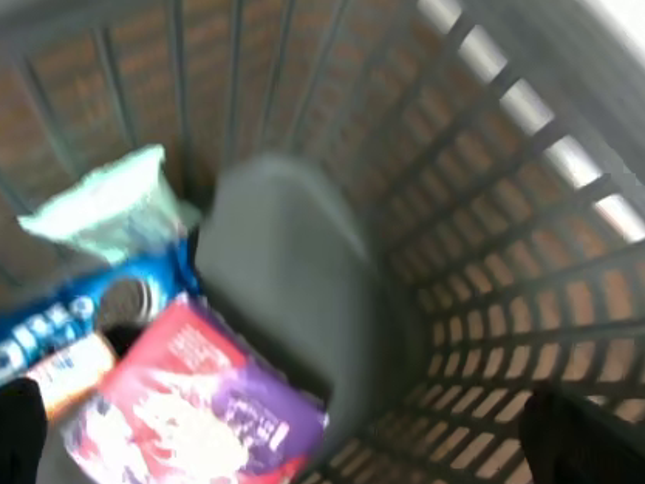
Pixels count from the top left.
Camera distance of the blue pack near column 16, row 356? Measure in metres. 0.316 m
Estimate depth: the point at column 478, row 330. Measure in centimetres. 36.5 cm
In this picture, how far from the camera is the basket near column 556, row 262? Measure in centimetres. 29.5 cm
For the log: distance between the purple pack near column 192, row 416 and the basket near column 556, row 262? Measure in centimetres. 23.4 cm
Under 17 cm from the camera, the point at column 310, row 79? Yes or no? No
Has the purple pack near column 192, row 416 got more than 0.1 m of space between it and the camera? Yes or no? Yes
